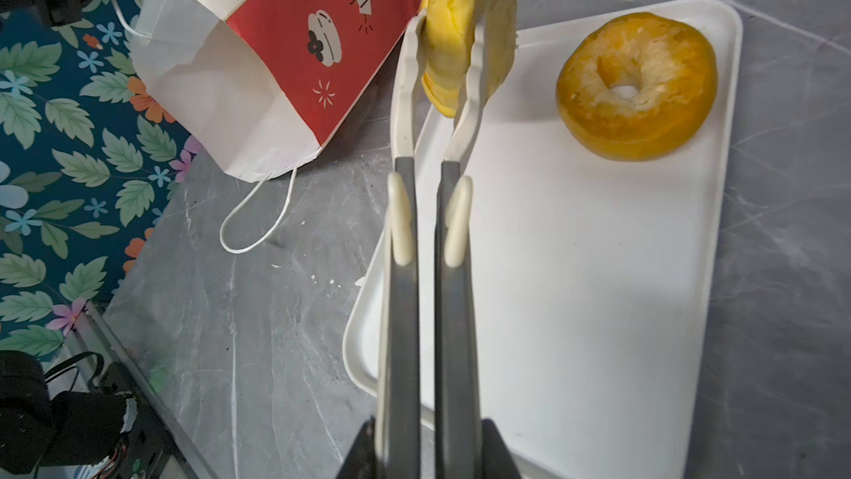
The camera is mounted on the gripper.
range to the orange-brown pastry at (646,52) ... 8.6 inches
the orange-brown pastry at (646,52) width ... 3.7 inches
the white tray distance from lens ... 8.8 inches
